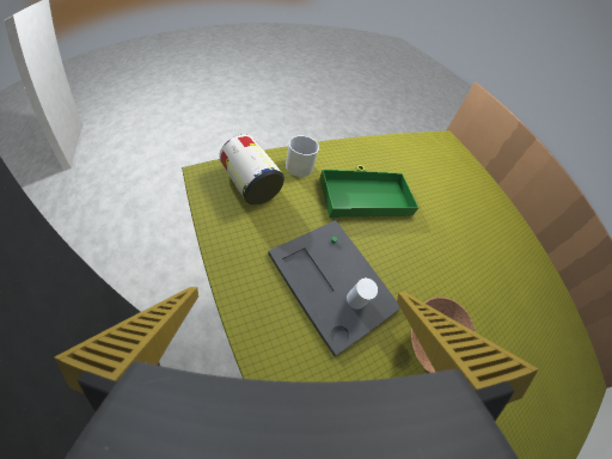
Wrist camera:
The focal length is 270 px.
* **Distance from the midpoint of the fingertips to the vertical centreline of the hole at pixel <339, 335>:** 9 cm
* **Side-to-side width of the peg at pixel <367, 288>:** 3 cm
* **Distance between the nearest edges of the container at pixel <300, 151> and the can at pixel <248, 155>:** 4 cm
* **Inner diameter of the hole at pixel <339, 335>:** 3 cm
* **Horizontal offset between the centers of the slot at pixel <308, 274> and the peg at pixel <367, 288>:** 8 cm
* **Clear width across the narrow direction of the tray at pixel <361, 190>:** 9 cm
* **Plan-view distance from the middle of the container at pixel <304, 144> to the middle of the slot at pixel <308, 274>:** 23 cm
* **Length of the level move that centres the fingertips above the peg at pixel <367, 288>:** 14 cm
